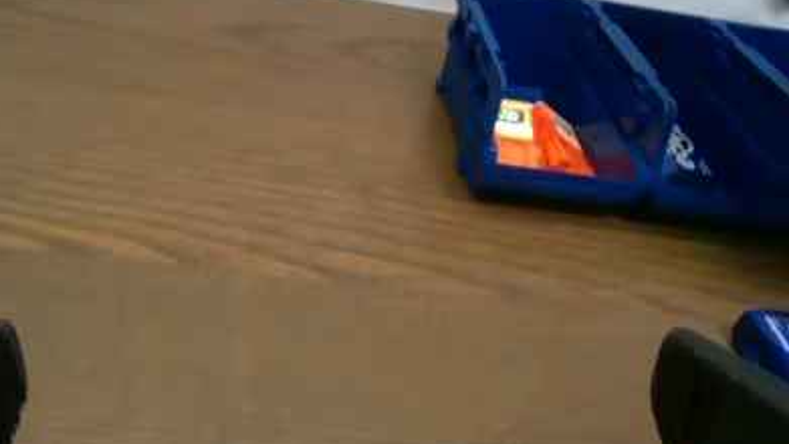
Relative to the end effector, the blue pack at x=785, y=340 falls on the right.
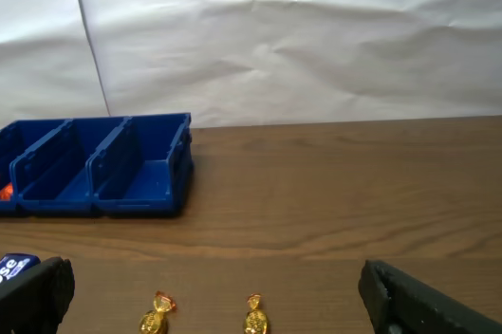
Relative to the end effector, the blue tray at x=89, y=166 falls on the left.
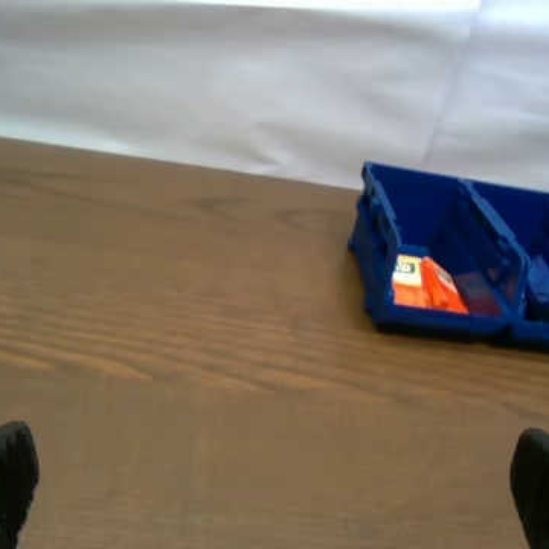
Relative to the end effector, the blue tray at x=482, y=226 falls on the right.
